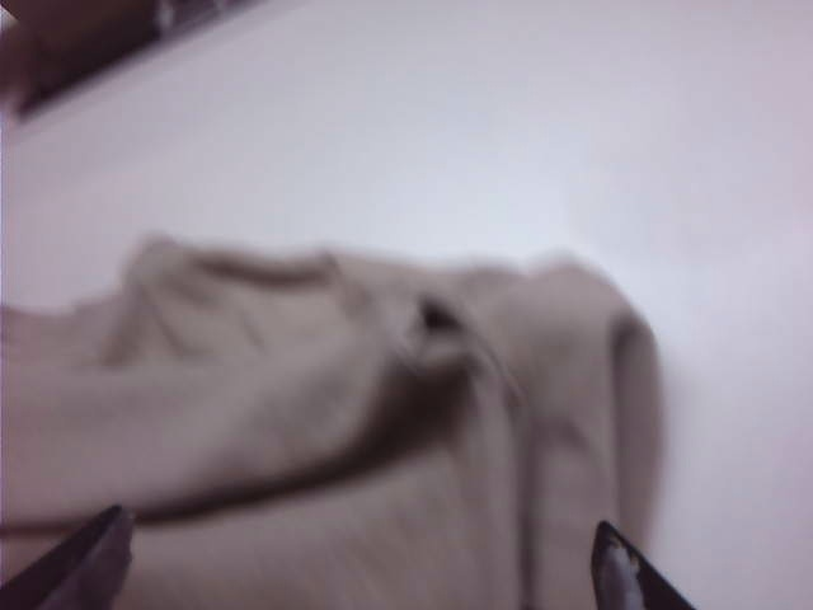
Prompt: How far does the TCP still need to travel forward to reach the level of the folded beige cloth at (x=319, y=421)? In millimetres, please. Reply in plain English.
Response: The folded beige cloth at (x=319, y=421) lies ahead of the gripper tips, along the gripper axis, by 59 millimetres.

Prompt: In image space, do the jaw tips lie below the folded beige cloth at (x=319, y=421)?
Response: Yes.

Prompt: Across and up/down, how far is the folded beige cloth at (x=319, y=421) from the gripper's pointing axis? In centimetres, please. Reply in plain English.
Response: To center the folded beige cloth at (x=319, y=421) on the tool axis, the gripper moves 1.9 centimetres left and 3.2 centimetres down.

